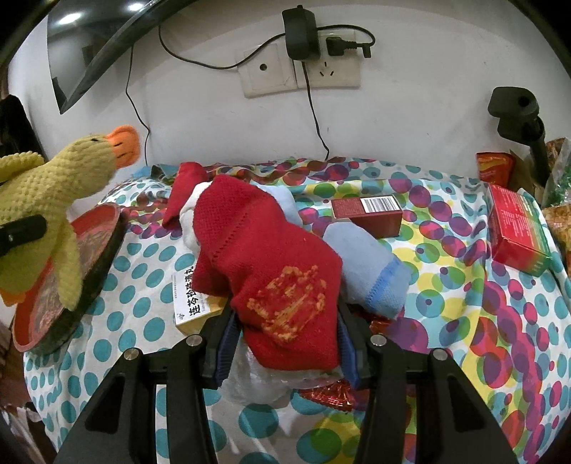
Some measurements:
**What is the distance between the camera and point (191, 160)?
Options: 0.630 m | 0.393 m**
0.393 m

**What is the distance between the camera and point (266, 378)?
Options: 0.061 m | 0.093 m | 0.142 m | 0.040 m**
0.093 m

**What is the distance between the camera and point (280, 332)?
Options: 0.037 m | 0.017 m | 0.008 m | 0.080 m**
0.080 m

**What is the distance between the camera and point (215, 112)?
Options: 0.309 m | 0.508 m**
0.309 m

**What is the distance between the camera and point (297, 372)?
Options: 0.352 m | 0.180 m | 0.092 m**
0.092 m

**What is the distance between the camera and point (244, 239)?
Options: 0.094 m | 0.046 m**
0.094 m

